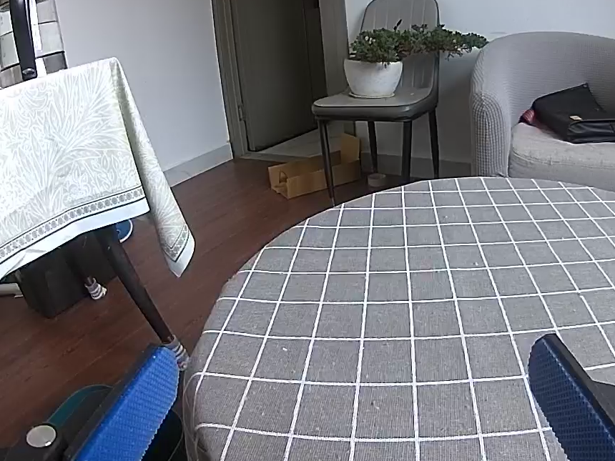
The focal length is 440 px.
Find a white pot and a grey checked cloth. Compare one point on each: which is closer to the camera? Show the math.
White pot: pixel (370, 79), depth ≈ 156.4 cm
Grey checked cloth: pixel (378, 453), depth ≈ 19.5 cm
Depths: 19.5 < 156.4
Closer: grey checked cloth
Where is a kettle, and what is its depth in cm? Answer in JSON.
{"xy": [24, 8], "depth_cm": 54.6}
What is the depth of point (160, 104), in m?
2.110
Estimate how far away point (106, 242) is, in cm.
80.3
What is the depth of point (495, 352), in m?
0.253
